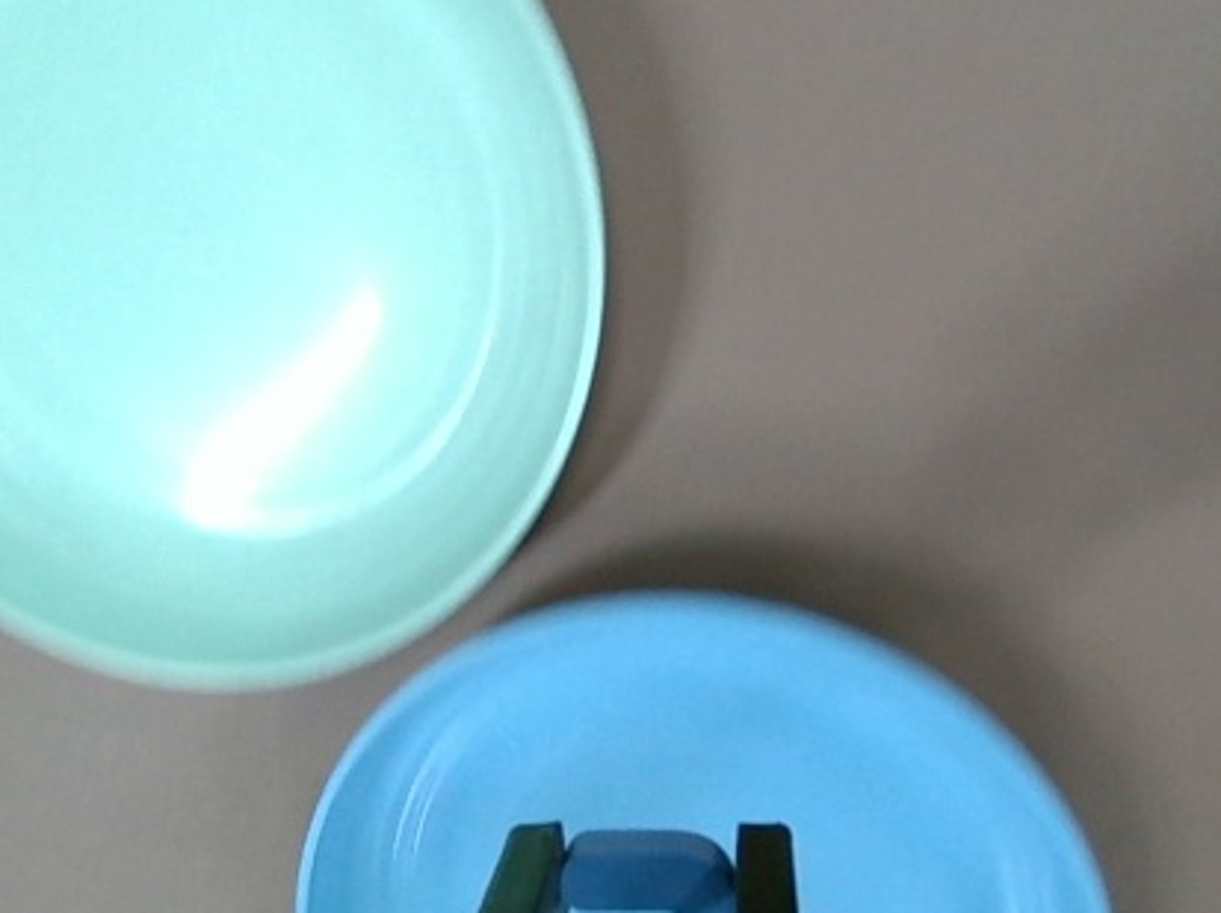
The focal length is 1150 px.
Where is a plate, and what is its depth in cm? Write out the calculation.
Pixel: (702, 713)
Opposite edges: (321, 802), (1066, 805)
Size in the image = √((1066 - 321)² + (805 - 802)²) = 745 px
Physical size ≈ 16.6 cm
Distance from the camera = focal length × physical size / size in the image = 1150 × 16.6 / 745 = 25.6 cm
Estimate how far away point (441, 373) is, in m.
0.253
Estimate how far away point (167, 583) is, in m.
0.274
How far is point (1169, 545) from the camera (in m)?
0.260
